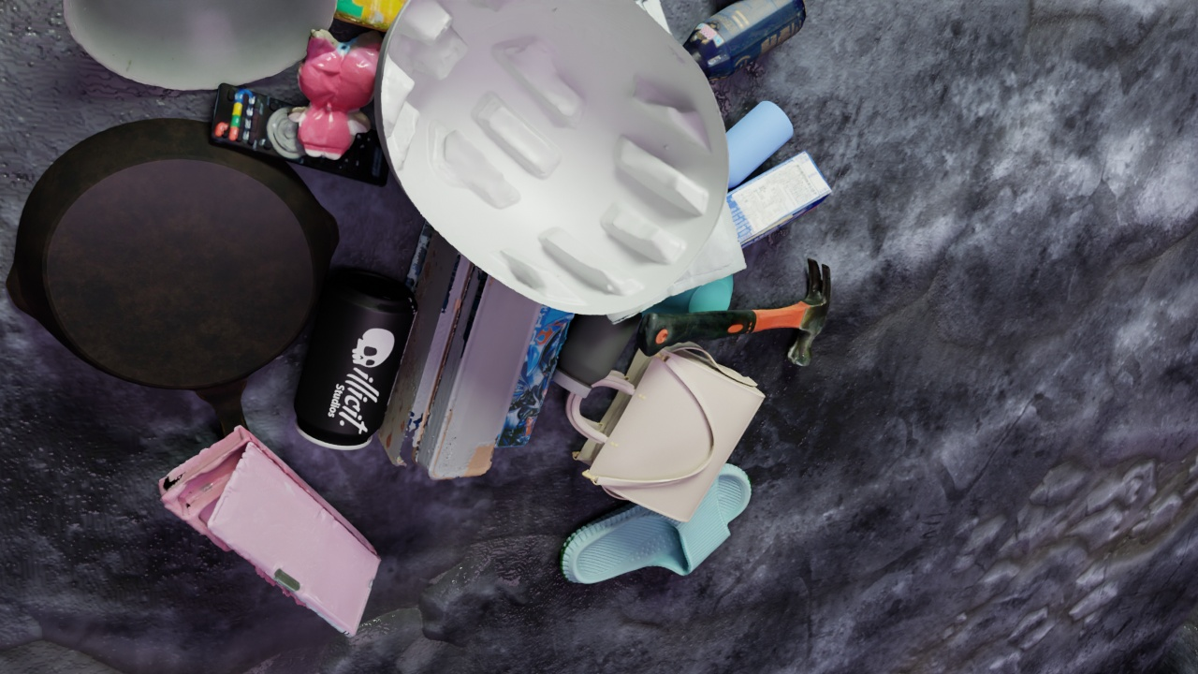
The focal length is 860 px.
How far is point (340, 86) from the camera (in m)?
0.640
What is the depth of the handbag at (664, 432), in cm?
95.8
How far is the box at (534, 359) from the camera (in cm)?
81.5
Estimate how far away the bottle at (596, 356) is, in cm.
88.4
